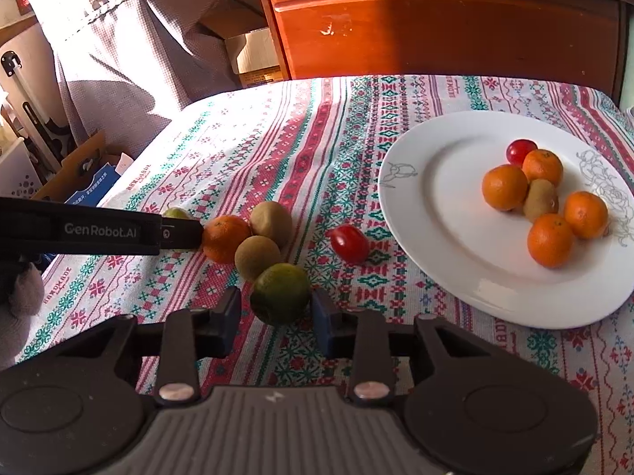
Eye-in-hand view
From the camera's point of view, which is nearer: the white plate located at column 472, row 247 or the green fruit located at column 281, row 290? Pretty sure it's the green fruit.
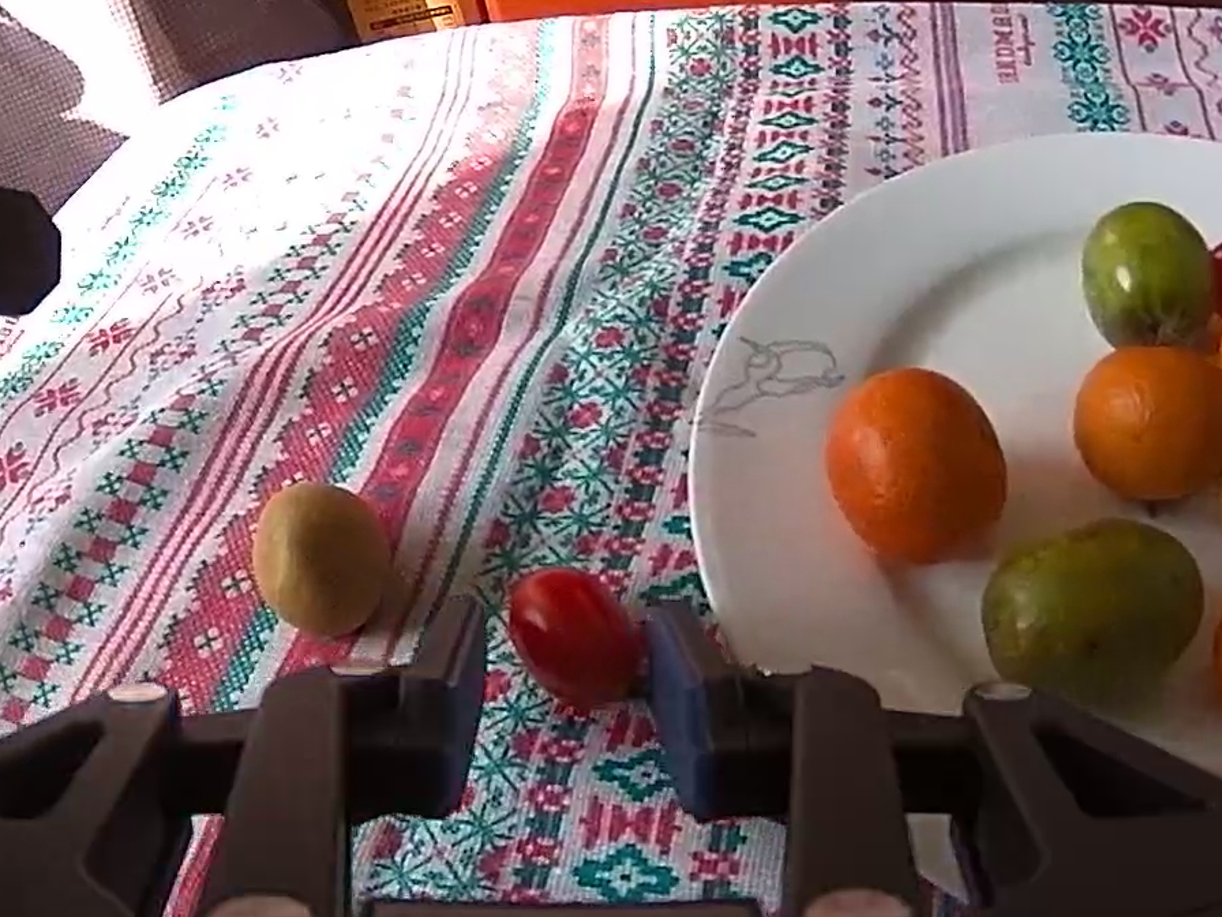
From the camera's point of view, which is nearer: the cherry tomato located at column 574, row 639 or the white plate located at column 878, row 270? Pretty sure it's the cherry tomato.
